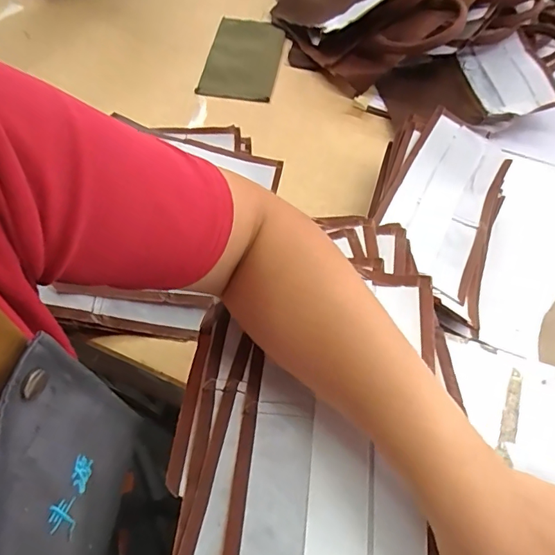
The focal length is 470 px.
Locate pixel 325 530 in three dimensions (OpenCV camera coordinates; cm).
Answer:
(2.8, 14.8, 27.7)

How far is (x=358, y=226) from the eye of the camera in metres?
0.397

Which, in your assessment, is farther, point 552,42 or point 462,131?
point 552,42

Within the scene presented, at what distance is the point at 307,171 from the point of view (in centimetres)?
65.2

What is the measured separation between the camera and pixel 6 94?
19.2 cm

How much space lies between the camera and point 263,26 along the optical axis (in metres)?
0.771

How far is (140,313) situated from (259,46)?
48.6 centimetres

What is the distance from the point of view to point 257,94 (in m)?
0.688

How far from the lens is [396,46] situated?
0.653m

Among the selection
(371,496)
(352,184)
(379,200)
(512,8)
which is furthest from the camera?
(512,8)

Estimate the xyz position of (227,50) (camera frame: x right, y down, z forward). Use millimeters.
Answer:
(-78, -349, 730)

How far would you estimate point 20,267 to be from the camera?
208 millimetres

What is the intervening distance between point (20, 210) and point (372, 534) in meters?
0.251

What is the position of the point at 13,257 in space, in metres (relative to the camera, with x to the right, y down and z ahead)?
(-0.113, -0.009, 0.203)

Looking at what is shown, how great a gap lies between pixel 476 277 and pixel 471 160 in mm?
155

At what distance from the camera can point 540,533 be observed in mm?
236

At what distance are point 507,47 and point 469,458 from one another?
0.664 meters

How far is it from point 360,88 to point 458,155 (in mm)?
231

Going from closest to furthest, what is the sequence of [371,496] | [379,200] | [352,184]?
1. [371,496]
2. [379,200]
3. [352,184]

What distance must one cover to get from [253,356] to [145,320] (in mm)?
199

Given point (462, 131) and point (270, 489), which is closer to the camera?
point (270, 489)

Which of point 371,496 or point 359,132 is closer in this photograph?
point 371,496

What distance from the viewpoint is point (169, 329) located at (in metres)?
0.489
